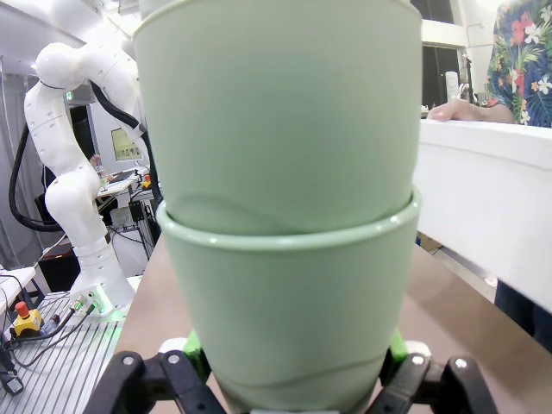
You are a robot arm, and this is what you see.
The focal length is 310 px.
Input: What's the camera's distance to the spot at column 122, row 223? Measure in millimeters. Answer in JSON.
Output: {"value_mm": 2579}
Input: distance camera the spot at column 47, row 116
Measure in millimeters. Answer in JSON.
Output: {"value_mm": 578}
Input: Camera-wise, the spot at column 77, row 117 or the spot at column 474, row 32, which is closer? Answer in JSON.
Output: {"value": "spot at column 474, row 32"}
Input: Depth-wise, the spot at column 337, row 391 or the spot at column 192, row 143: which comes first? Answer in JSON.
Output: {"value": "spot at column 192, row 143"}
